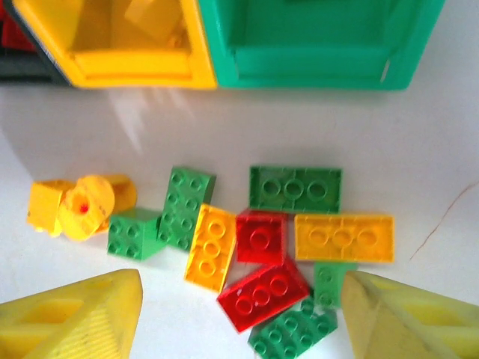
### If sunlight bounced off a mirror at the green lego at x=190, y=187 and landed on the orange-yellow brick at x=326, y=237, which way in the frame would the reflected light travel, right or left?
Right

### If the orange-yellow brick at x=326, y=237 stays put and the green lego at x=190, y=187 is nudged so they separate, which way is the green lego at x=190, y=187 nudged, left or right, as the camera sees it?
Left

